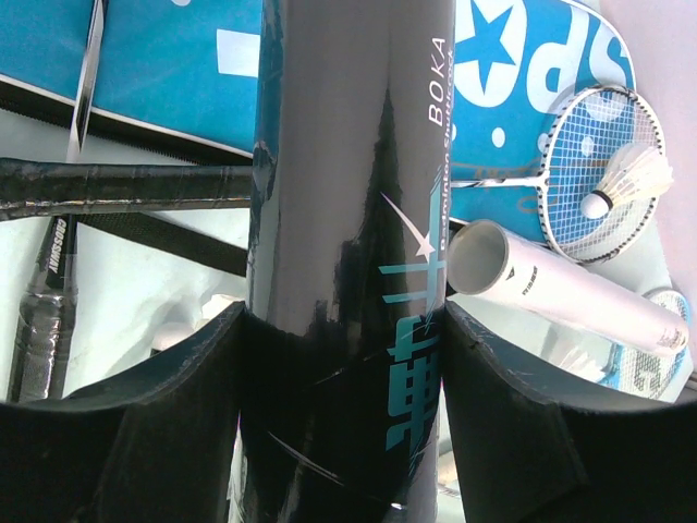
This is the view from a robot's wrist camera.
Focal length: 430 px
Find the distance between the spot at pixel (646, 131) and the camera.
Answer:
In this image, the depth of the spot at pixel (646, 131) is roughly 50.1 centimeters.
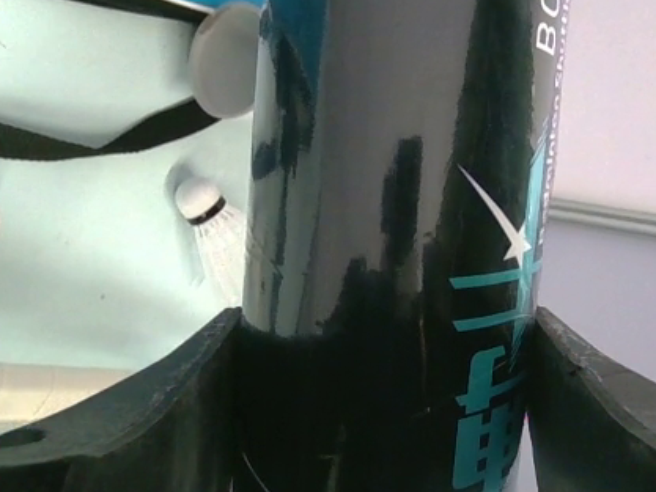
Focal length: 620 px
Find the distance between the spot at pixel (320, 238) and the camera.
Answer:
In this image, the depth of the spot at pixel (320, 238) is roughly 11.4 centimeters.
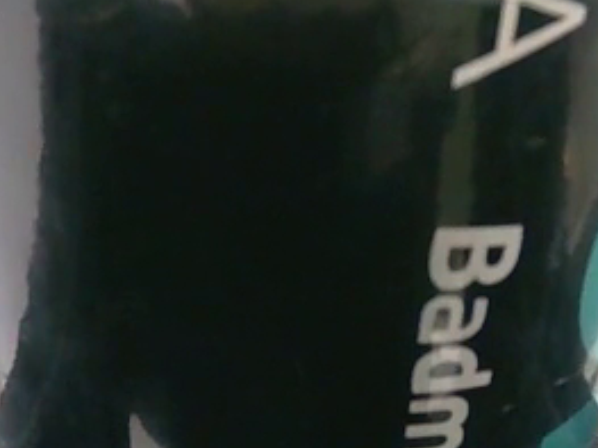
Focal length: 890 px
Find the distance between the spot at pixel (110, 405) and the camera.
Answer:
In this image, the depth of the spot at pixel (110, 405) is roughly 7.2 centimeters.
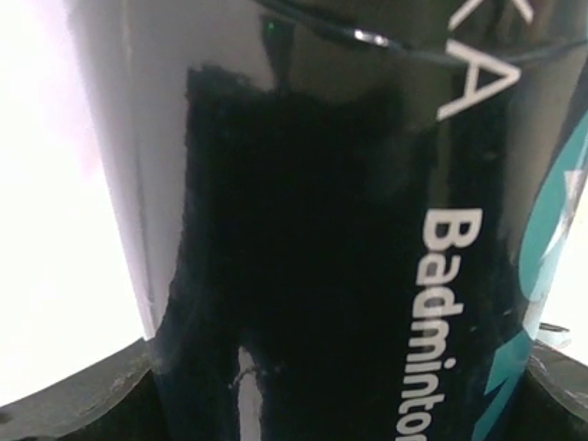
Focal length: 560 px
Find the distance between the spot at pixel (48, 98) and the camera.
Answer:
In this image, the depth of the spot at pixel (48, 98) is roughly 62.6 centimeters.
